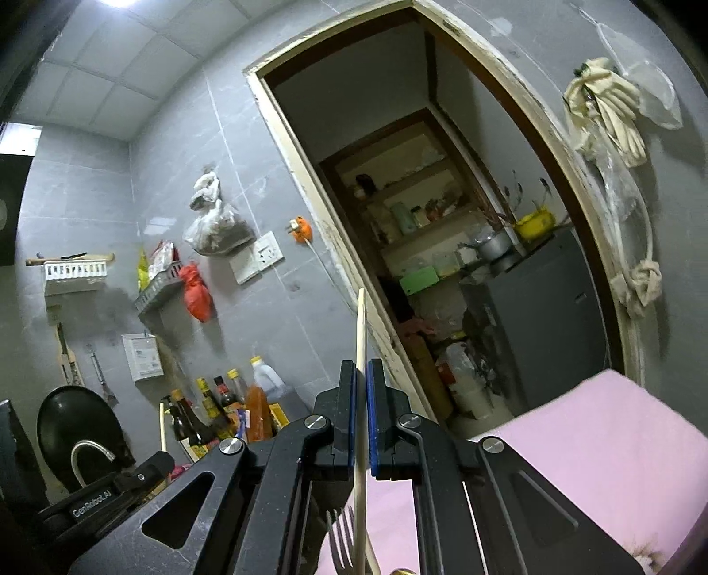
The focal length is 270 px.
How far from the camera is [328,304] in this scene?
27.66 inches

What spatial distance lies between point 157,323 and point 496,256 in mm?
1521

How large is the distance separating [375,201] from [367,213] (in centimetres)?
12.0

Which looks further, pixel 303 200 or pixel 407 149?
pixel 407 149

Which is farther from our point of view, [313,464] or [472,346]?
[472,346]

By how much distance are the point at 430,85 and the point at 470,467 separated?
2.034 m

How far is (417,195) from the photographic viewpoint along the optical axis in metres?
1.886

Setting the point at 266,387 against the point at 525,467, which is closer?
the point at 525,467

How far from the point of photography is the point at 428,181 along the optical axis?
185.7 cm

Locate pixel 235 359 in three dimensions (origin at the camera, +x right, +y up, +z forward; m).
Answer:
(-0.383, -0.194, 0.790)

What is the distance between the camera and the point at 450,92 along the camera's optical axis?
1.209 meters

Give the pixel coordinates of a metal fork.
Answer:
(341,539)

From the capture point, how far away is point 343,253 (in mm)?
692

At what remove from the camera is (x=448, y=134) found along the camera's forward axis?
5.337 ft

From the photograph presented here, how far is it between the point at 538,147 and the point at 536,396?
956 millimetres

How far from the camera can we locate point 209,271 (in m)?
0.782

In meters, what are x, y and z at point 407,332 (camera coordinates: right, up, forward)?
(0.311, -0.208, 1.636)

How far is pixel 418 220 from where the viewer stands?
6.111ft

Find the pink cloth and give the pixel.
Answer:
[598, 442]
